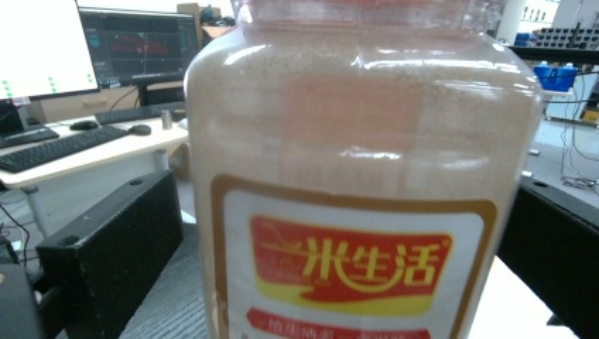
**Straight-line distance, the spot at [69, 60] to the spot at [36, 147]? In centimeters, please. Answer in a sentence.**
Between the spot at [69, 60] and the spot at [36, 147], the distance is 38.3 cm.

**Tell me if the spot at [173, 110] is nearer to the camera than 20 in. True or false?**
False

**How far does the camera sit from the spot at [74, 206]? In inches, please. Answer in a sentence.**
From the viewpoint of this photo, the spot at [74, 206] is 56.6 in away.

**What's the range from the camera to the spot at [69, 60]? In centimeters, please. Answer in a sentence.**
The range from the camera to the spot at [69, 60] is 120.0 cm.

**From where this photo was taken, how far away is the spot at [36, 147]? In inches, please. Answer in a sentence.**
The camera is separated from the spot at [36, 147] by 41.7 in.

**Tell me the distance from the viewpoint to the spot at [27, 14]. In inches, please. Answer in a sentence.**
The spot at [27, 14] lies at roughly 42.2 in from the camera.

